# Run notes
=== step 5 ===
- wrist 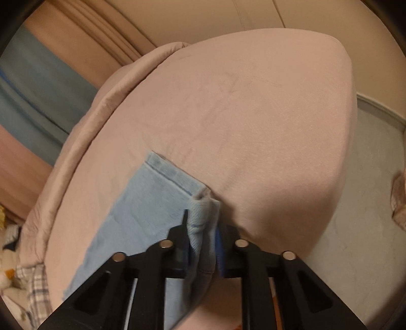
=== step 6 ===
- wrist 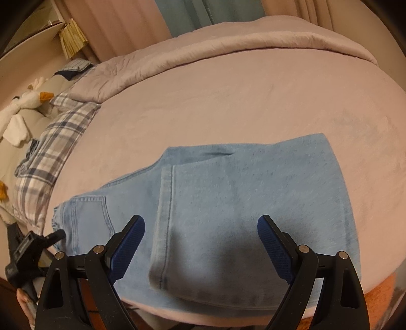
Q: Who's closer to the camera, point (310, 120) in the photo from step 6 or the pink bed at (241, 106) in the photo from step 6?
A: Looking at point (310, 120) in the photo from step 6 and the pink bed at (241, 106) in the photo from step 6, the camera sits closer to point (310, 120) in the photo from step 6.
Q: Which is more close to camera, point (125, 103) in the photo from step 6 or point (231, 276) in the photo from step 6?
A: Comparing how far point (125, 103) in the photo from step 6 and point (231, 276) in the photo from step 6 are from the camera, the nearer is point (231, 276) in the photo from step 6.
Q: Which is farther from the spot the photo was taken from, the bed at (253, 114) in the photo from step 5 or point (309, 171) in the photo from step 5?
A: Of the bed at (253, 114) in the photo from step 5 and point (309, 171) in the photo from step 5, the one farther from the camera is the bed at (253, 114) in the photo from step 5.
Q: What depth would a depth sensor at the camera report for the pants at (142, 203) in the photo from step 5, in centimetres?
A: Measured from the camera, the pants at (142, 203) in the photo from step 5 is 15.9 cm away.
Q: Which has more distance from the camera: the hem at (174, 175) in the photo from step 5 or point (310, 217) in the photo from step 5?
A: Comparing the hem at (174, 175) in the photo from step 5 and point (310, 217) in the photo from step 5, the more distant object is the hem at (174, 175) in the photo from step 5.
